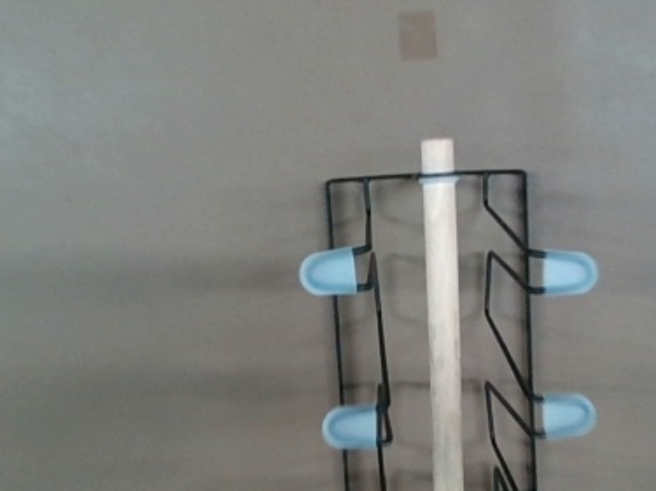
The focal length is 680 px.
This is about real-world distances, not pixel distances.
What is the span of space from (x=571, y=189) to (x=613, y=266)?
5.9 cm

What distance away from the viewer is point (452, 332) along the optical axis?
278mm

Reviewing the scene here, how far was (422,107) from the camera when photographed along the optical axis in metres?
0.43

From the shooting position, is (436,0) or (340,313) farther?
(340,313)

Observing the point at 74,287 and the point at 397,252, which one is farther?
the point at 74,287

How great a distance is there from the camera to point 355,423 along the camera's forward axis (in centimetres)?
31.1

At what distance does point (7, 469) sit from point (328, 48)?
363 mm

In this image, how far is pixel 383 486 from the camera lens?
459 mm

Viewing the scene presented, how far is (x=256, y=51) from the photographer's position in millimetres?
444

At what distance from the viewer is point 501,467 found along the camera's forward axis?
0.46 meters

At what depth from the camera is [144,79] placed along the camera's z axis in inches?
17.90

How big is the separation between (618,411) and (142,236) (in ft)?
1.12

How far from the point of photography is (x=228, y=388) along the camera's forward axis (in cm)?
47.2

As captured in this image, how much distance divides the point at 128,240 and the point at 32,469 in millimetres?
177

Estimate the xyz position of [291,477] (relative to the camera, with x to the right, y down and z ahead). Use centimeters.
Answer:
(-2.5, 16.2, 47.4)

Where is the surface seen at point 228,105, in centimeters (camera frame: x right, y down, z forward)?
(-6.3, -9.0, 45.0)

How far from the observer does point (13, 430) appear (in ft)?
1.62

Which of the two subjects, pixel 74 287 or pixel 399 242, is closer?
pixel 399 242

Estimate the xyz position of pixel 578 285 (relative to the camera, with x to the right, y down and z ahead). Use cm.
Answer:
(11.4, 1.8, 29.8)

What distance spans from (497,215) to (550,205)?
0.04 metres

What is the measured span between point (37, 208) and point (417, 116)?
25.7cm
